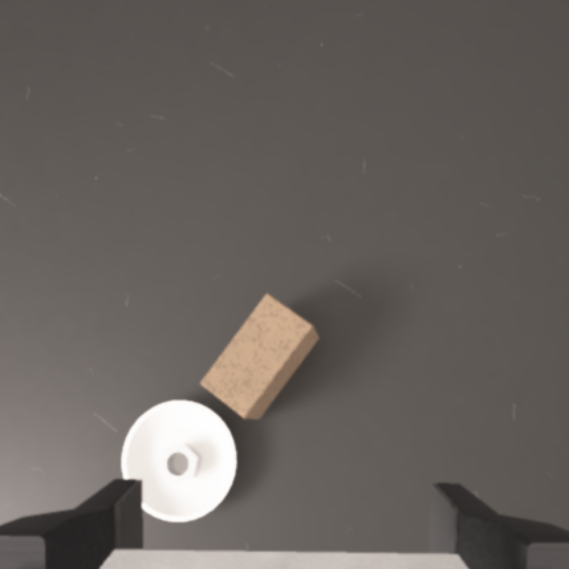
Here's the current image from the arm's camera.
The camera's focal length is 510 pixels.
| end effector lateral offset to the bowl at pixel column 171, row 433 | left by 3.4 in |
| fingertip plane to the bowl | 9.2 in |
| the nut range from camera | 14.2 in |
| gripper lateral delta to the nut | left by 3.3 in |
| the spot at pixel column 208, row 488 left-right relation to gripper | left |
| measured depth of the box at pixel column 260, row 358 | 12.8 in |
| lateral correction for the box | left |
